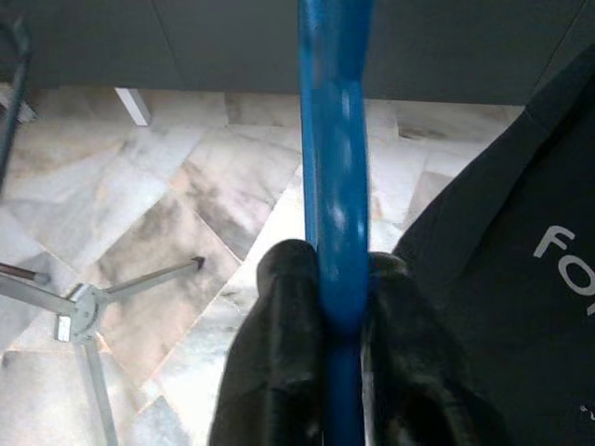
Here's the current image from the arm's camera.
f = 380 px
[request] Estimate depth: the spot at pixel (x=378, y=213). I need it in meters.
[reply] Maybe 0.933 meters.
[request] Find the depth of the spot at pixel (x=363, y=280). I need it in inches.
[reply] The depth is 2.8 inches.
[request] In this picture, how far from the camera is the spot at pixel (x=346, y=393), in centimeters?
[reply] About 7.3 centimeters from the camera.
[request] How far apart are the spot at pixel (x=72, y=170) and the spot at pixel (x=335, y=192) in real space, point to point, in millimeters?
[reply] Close to 1208 millimeters.
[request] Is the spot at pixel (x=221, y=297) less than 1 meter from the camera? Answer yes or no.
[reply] Yes.
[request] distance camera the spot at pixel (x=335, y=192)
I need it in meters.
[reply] I'd say 0.070 meters.
